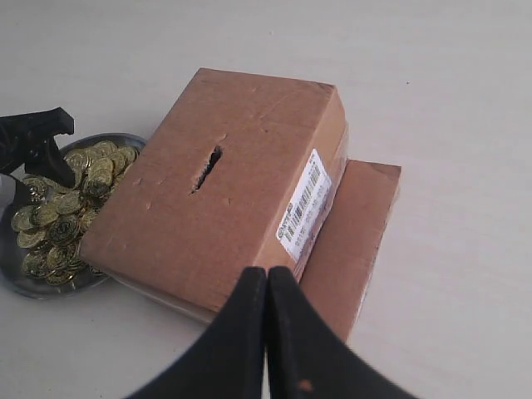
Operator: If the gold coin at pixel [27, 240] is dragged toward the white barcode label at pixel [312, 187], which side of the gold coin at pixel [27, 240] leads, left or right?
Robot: right
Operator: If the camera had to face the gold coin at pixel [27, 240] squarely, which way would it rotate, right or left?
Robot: left
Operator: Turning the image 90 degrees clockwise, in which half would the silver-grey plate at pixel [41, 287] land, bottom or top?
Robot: top
